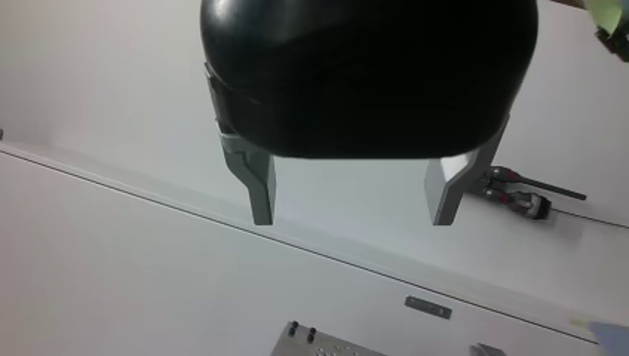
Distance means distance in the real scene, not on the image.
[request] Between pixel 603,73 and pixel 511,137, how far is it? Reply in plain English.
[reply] Taking depth into account, pixel 511,137 and pixel 603,73 are 0.30 metres apart.
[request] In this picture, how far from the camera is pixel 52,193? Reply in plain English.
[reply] The picture puts pixel 52,193 at a depth of 1.27 metres.
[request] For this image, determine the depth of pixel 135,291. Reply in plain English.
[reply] The picture puts pixel 135,291 at a depth of 1.26 metres.
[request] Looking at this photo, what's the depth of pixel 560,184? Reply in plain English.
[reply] The camera sees pixel 560,184 at a depth of 1.32 metres.
